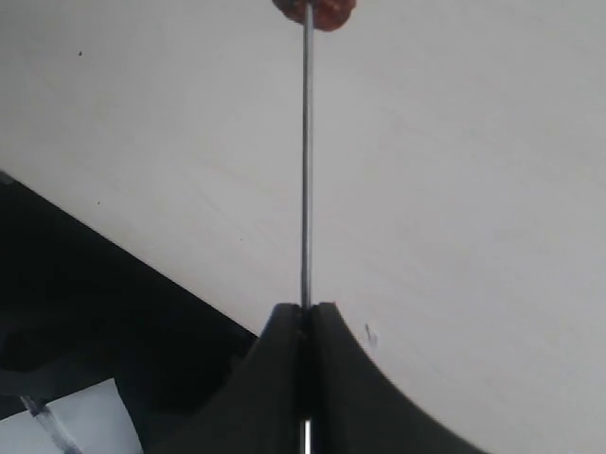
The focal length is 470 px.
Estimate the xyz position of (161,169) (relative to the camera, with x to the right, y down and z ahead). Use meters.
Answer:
(-0.079, -0.022, 0.263)

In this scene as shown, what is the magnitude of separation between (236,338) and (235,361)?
1.6 cm

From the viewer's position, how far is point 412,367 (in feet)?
0.823

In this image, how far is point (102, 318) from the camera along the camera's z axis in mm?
301

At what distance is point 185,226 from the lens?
0.267m

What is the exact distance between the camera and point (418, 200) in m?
0.233

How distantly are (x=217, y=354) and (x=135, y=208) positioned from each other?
98 millimetres

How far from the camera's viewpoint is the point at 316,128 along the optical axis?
0.780 ft

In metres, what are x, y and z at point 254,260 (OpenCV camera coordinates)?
(-0.026, 0.029, 0.261)

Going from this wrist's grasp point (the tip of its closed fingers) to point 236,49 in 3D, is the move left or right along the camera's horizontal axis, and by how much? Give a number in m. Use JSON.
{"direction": "left", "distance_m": 0.035}

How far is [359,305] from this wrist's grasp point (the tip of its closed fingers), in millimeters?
136

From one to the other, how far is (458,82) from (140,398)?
342 millimetres

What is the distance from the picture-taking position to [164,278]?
277 mm

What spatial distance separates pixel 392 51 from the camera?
0.223 meters

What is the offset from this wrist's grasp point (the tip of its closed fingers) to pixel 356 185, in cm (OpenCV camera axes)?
(2.7, -4.5, 11.9)

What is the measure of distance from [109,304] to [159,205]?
75mm

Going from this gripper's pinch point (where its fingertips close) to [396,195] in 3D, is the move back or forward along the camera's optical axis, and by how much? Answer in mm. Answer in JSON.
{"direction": "forward", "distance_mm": 115}

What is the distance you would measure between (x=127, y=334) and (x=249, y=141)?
0.561ft

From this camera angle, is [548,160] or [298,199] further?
[298,199]

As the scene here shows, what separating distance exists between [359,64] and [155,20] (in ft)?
0.360

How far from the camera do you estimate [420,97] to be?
0.734 ft

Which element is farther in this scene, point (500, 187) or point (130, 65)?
point (130, 65)

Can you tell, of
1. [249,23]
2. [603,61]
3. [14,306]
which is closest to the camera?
[603,61]

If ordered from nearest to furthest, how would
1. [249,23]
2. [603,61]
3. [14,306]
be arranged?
[603,61] < [249,23] < [14,306]

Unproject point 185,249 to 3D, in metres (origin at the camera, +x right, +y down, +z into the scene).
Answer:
(-0.067, 0.024, 0.270)

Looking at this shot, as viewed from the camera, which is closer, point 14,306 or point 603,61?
point 603,61

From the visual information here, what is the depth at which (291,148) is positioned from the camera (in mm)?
243
